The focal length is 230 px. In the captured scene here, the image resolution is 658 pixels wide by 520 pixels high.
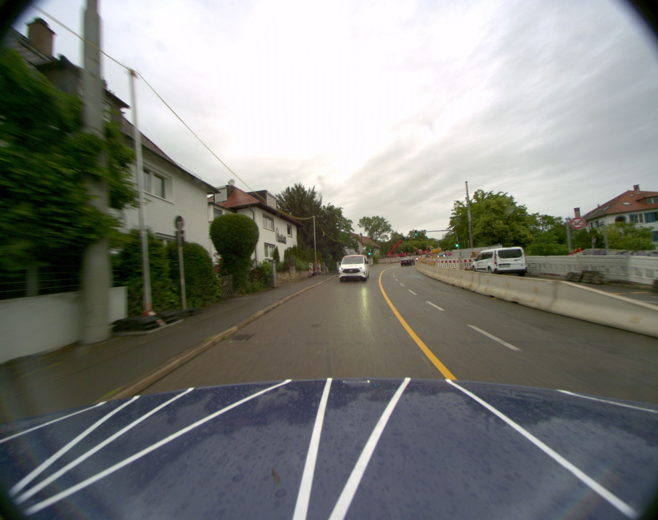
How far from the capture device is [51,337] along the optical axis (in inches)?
163

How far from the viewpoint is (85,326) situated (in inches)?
170

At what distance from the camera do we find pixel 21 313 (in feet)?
12.5

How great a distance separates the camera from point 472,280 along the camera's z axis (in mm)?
10143

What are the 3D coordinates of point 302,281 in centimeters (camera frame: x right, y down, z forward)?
(-215, 150, 1806)

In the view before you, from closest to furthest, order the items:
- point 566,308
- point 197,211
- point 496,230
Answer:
point 566,308
point 197,211
point 496,230

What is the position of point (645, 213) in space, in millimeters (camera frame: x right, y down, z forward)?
(51871, -7992, 37956)

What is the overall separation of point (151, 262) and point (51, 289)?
218cm

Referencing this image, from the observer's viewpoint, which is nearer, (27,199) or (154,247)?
(27,199)

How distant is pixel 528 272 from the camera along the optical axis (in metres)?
13.5

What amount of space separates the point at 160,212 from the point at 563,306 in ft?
47.2

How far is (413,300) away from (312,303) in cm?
407

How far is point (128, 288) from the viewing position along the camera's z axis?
5727 mm

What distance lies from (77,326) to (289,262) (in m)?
14.6

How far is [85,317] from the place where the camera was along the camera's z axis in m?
4.33

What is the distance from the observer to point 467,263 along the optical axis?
2167 centimetres

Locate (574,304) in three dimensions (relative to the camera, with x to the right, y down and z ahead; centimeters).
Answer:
(582, 101, 550)

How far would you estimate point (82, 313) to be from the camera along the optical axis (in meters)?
4.32

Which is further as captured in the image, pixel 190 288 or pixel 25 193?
pixel 190 288

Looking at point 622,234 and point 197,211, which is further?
point 622,234

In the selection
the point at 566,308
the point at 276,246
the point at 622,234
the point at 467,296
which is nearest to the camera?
the point at 566,308

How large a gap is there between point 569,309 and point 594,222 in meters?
58.7

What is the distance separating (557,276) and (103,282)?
18.6 metres
